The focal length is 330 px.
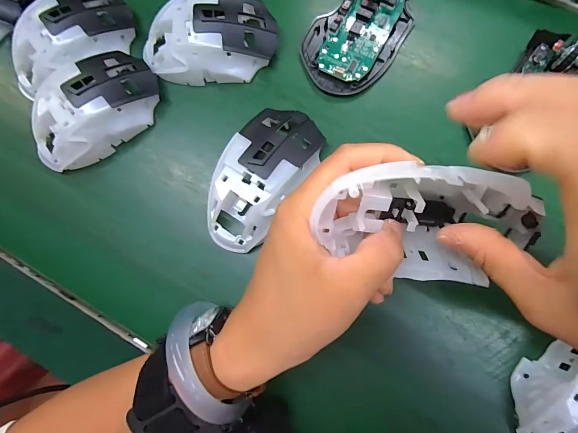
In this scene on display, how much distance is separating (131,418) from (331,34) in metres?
0.293

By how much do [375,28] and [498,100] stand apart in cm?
19.4

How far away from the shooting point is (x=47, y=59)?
0.898 ft

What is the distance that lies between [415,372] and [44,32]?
38.9 cm

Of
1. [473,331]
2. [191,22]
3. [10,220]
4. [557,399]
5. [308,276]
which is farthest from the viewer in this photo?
[10,220]

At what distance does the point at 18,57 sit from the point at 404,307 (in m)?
0.369

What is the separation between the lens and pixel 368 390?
0.236 meters

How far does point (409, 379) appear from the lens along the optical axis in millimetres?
233

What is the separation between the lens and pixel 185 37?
10.23 inches

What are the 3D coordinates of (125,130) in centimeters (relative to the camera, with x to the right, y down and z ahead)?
(-13.3, -7.0, 27.6)

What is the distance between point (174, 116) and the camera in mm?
287

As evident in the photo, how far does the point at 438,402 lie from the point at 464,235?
0.147m

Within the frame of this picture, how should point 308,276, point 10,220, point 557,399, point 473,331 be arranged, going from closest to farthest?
1. point 308,276
2. point 557,399
3. point 473,331
4. point 10,220

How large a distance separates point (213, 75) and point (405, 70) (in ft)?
0.518

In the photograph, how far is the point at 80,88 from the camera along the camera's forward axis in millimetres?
255

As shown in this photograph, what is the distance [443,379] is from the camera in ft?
0.748

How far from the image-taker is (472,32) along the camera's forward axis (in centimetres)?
30.0

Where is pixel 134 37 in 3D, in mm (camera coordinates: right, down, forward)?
(-136, -160, 299)

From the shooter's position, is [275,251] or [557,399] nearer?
[275,251]

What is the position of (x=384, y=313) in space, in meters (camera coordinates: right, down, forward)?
(0.071, 0.071, 0.236)

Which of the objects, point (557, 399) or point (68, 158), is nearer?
point (557, 399)

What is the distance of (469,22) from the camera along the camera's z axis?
0.973 feet
